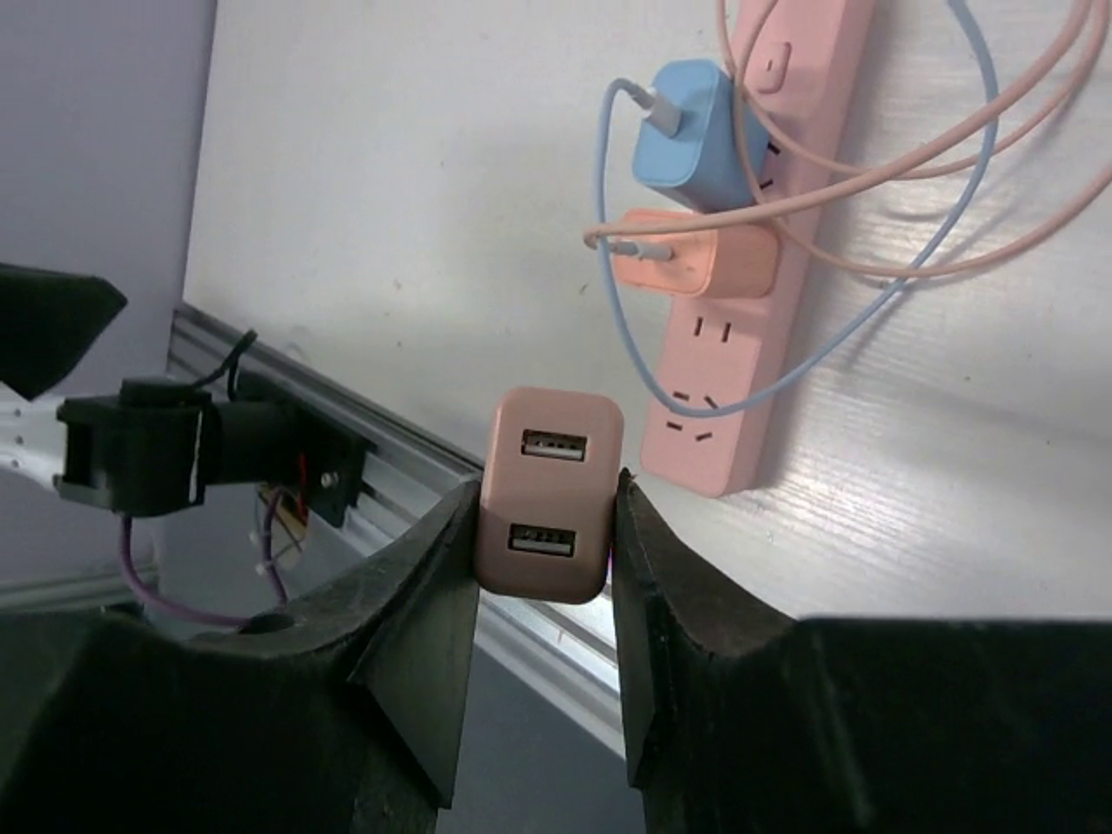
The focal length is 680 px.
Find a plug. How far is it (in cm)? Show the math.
Location: (553, 456)
Edge pixels: (481, 486), (613, 502)
Span in the image = sqrt((613 - 481)**2 + (502 - 486)**2) = 133 px
Actual span ~ 2.5 cm
Distance = focal length * actual span / span in the image = 680 * 2.5 / 133 = 12.8 cm
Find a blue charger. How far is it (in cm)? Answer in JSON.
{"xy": [692, 165], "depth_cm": 22.3}
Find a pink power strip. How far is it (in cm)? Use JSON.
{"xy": [723, 351], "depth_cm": 26.4}
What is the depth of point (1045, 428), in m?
0.219
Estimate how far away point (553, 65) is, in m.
0.361
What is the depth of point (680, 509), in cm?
30.9
